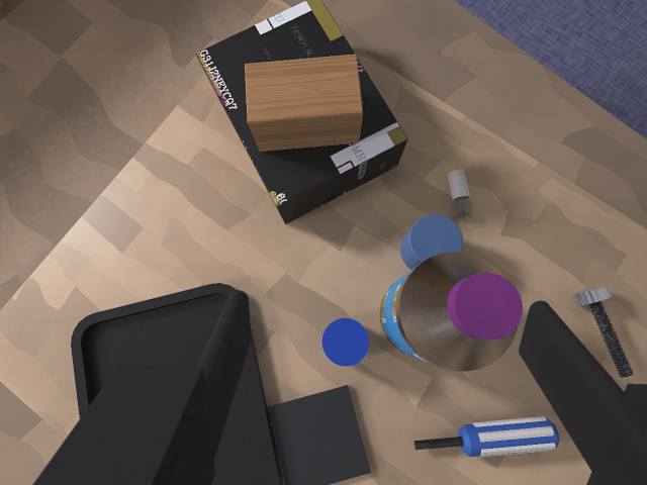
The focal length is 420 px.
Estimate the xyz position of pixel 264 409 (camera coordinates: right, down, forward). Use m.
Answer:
(-0.044, 0.125, 0.309)

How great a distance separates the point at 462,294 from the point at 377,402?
16.7cm

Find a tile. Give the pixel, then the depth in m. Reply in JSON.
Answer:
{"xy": [318, 439], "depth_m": 0.310}

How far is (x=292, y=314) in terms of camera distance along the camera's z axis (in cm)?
33.4

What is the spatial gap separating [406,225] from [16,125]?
360 mm

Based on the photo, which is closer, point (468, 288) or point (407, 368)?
point (468, 288)

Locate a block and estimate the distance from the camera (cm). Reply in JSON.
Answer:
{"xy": [304, 102], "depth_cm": 26.2}

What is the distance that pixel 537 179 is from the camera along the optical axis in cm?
35.2

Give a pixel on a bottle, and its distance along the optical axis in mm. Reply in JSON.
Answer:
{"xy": [449, 312], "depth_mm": 196}

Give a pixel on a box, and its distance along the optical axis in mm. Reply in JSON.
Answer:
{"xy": [313, 166], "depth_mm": 301}

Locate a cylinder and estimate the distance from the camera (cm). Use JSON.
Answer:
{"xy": [345, 342], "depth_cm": 28.4}

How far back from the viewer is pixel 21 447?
32.1 centimetres

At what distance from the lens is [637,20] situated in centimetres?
122.5

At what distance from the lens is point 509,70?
374 mm

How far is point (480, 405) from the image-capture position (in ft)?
1.040

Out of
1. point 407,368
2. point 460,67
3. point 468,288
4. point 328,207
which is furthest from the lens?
point 460,67

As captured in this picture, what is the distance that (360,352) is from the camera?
28.2cm

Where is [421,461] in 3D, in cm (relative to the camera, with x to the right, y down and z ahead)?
(7.3, 16.3, 31.0)

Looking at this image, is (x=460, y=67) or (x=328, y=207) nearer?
(x=328, y=207)

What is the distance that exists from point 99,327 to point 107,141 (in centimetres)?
16.3

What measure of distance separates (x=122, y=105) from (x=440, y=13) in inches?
11.98

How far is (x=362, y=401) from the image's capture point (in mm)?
320

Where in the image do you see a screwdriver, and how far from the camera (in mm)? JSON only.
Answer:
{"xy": [500, 438], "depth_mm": 291}
